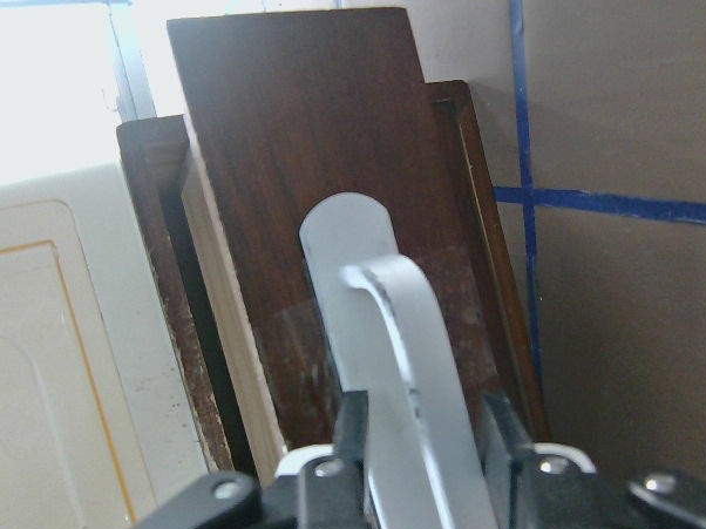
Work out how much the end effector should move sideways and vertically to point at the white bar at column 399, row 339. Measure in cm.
left by 0.7 / up by 2.7
